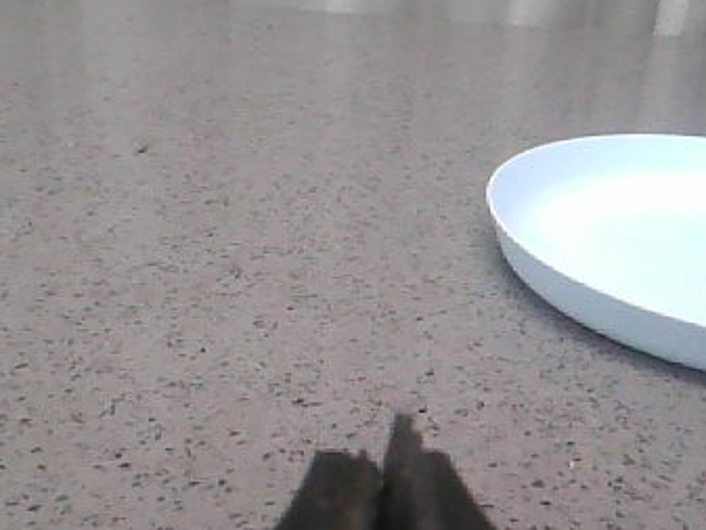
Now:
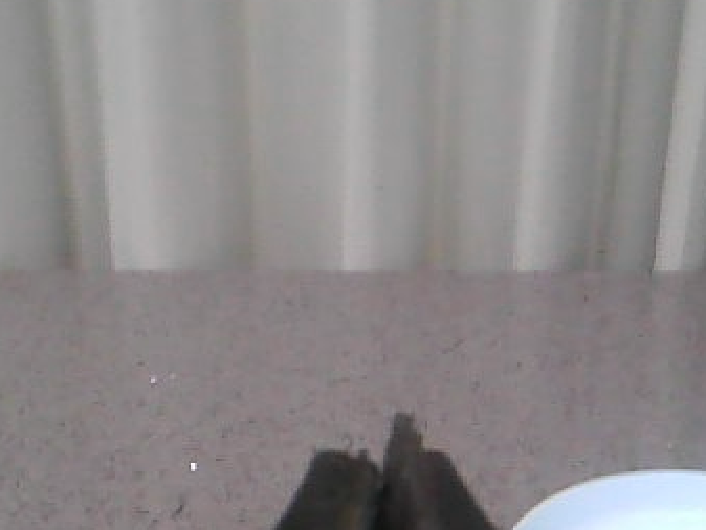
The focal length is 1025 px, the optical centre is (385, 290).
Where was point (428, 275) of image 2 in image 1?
[417, 23]
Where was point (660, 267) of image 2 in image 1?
[662, 31]
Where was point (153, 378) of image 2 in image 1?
[119, 65]
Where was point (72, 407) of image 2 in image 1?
[29, 77]
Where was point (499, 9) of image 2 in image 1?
out of view
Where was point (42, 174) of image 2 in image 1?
out of view
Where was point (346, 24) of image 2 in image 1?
out of view
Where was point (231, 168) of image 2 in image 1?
out of view
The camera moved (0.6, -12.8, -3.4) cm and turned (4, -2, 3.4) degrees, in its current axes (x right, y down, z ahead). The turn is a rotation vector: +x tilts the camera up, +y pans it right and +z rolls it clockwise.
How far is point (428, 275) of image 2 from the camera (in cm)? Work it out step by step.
Same point in image 1: (417, 23)
Lens distortion: small
Corrected for the turn = (417, 23) rotated by (-4, 2, -3.4) degrees = (439, 95)
Shift in y = 95 − 275 = -180 px
Pixels from centre = 95 − 290 = -195 px
Depth = (focal length × move down − pixels from centre × move ahead) ÷ shift = (1025 × (-12.8) − (-195) × (-3.4)) ÷ (-180) = (-13120 − 663) ÷ (-180) = -13783 ÷ (-180) = 76.6 cm
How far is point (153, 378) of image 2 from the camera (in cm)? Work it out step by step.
Same point in image 1: (119, 65)
Lens distortion: small
Corrected for the turn = (119, 65) rotated by (-4, 2, -3.4) degrees = (149, 155)
Shift in y = 155 − 378 = -223 px
Pixels from centre = 155 − 290 = -135 px
Depth = (focal length × move down − pixels from centre × move ahead) ÷ shift = (1025 × (-12.8) − (-135) × (-3.4)) ÷ (-223) = (-13120 − 459) ÷ (-223) = -13579 ÷ (-223) = 60.9 cm
